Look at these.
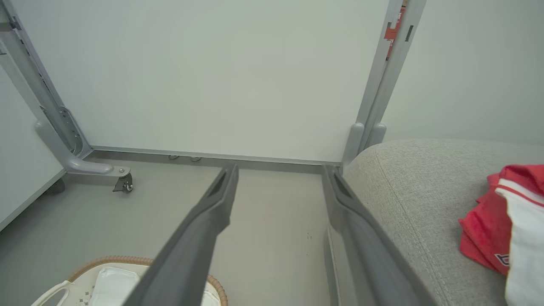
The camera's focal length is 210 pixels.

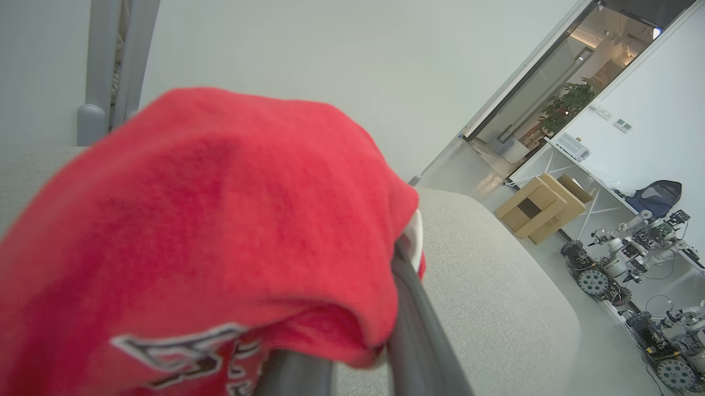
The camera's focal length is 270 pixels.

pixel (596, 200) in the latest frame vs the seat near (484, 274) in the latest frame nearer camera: the seat near (484, 274) in the latest frame
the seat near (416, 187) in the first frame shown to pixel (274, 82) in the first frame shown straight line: 43cm
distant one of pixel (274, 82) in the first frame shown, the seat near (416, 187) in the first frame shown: pixel (274, 82) in the first frame shown
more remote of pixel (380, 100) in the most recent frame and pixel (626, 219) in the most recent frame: pixel (626, 219) in the most recent frame
